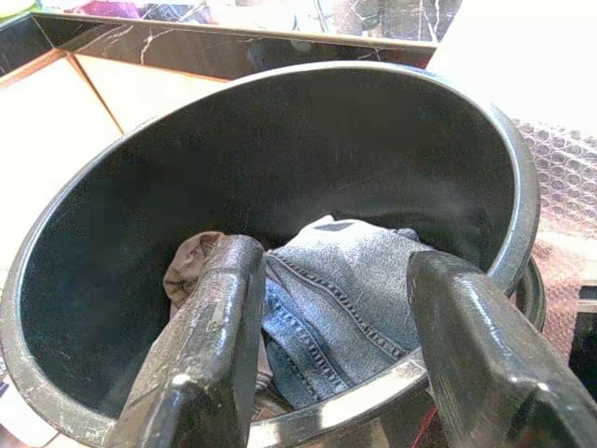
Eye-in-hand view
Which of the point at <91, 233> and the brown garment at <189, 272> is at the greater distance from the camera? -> The brown garment at <189, 272>
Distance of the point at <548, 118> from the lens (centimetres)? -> About 25.2 cm
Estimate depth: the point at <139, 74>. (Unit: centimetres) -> About 87.1 cm
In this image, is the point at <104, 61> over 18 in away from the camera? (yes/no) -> Yes
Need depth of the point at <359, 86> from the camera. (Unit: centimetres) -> About 29.8 cm
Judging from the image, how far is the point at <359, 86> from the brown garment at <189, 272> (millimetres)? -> About 229 mm
